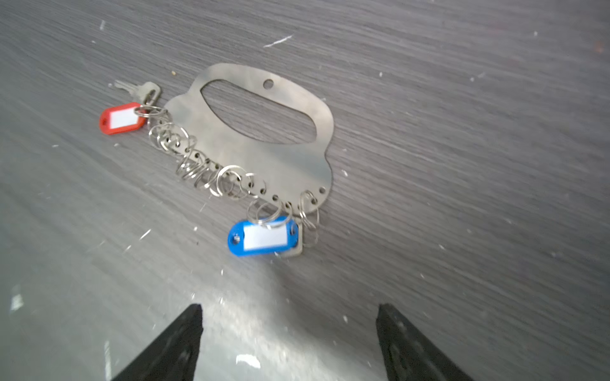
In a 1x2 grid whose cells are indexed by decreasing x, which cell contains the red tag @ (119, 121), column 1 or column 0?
column 1
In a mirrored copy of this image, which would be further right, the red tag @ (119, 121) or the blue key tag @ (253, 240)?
the red tag
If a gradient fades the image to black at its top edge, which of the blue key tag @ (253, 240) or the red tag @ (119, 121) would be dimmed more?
the red tag
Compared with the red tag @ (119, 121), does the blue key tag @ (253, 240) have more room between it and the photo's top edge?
yes
